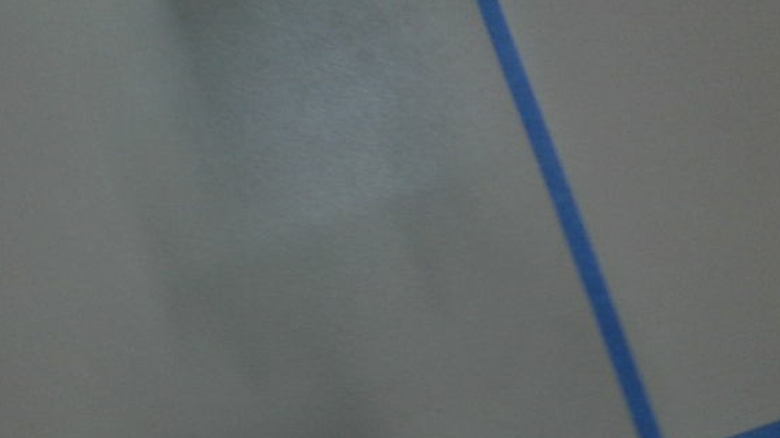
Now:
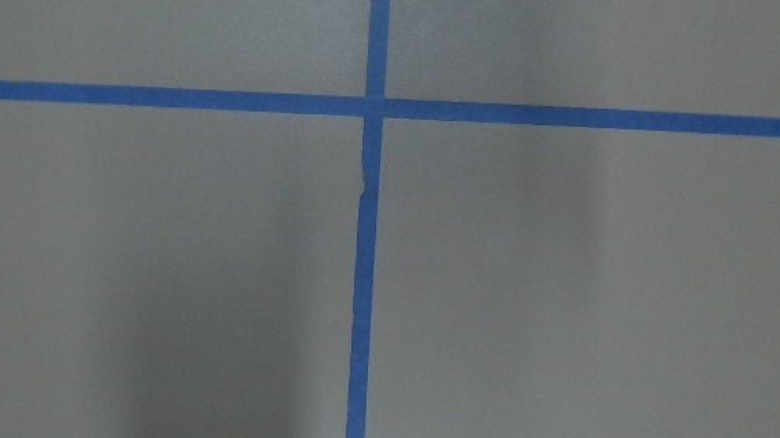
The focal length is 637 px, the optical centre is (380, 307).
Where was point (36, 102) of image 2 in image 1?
out of view
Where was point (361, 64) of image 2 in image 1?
[633, 424]
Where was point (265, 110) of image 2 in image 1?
out of view
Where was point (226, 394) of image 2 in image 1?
out of view
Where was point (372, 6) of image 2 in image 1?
[616, 357]
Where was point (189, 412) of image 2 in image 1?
out of view
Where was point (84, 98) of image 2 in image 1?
out of view
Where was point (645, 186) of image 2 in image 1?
out of view
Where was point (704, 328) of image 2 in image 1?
out of view
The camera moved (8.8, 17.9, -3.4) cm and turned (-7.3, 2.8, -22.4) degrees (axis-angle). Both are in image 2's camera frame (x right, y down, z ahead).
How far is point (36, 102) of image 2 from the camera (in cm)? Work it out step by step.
Match in image 1: out of view, so can't triangulate
Depth by eye ≈ 33.2 cm
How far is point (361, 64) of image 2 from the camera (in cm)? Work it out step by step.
Match in image 1: (633, 424)
Lens distortion: small
Without the rotation = (633, 424) rotated by (7.3, -2.8, 22.4) degrees = (547, 420)
Disparity in y = 420 - 64 = 356 px
Pixels from centre = 420 - 307 = 113 px
Depth = (focal length × move down - pixels from centre × move ahead) / disparity = (637 × 17.9 - 113 × (-3.4)) / 356 = (11402.3 - (-384.2)) / 356 = 11786.5 / 356 = 33.1 cm
